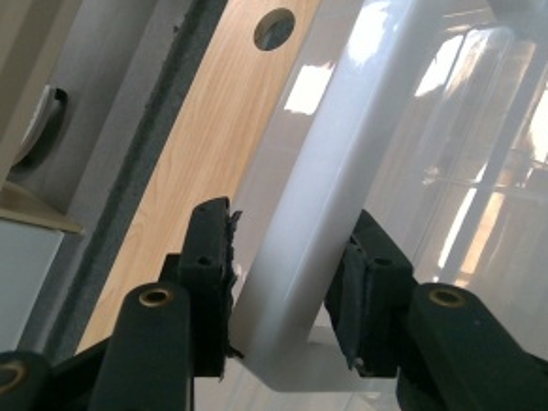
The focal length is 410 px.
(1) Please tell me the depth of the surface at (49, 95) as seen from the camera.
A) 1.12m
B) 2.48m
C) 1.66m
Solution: C)
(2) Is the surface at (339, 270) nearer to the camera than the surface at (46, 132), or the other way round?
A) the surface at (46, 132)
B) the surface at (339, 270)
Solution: B)
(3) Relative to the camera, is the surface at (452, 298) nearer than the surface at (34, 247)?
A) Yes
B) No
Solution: A)
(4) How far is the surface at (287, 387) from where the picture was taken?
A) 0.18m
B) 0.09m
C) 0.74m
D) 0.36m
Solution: B)
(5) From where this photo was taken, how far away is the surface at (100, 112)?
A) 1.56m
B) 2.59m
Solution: A)
